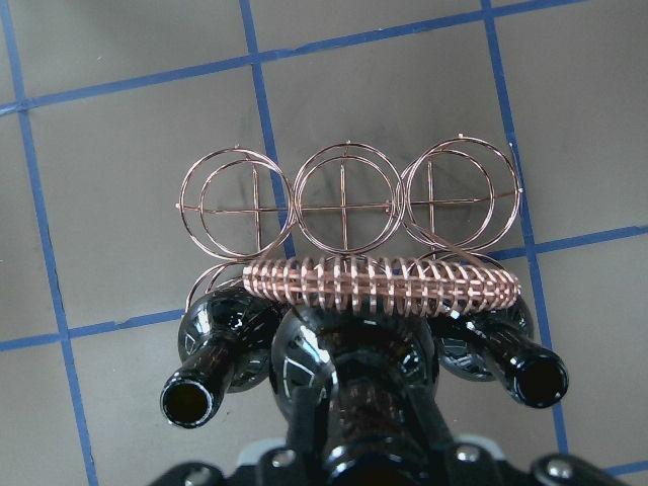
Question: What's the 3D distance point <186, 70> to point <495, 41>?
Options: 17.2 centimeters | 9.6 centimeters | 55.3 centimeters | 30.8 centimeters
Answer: 30.8 centimeters

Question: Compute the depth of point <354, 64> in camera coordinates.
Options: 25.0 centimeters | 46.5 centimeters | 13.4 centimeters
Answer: 46.5 centimeters

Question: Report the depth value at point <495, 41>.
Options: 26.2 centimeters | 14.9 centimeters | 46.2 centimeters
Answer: 46.2 centimeters

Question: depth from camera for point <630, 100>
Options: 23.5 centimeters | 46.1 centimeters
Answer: 46.1 centimeters

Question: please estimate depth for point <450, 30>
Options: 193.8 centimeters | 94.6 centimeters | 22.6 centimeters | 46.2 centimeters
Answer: 46.2 centimeters

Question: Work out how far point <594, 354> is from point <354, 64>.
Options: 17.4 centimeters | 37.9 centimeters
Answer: 37.9 centimeters

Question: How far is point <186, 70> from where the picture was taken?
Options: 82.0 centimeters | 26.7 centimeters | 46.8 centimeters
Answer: 46.8 centimeters

